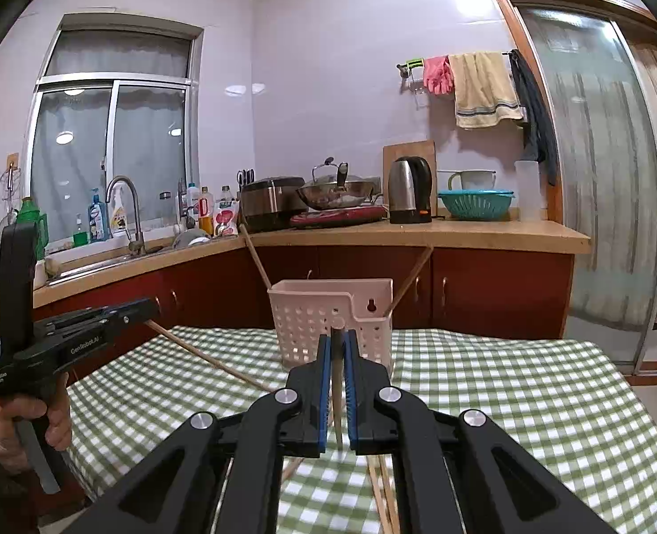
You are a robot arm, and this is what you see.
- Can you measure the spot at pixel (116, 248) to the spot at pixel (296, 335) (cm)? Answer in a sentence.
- As the crow flies, the spot at pixel (116, 248) to the spot at pixel (296, 335) is 119.4 cm.
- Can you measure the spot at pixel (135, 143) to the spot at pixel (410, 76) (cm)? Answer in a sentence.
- As the crow flies, the spot at pixel (135, 143) to the spot at pixel (410, 76) is 156.8 cm.
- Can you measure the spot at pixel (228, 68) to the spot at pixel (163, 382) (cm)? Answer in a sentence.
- As the crow flies, the spot at pixel (228, 68) to the spot at pixel (163, 382) is 194.7 cm.
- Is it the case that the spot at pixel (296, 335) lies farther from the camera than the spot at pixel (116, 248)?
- no
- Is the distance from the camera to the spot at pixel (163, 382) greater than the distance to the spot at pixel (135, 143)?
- no
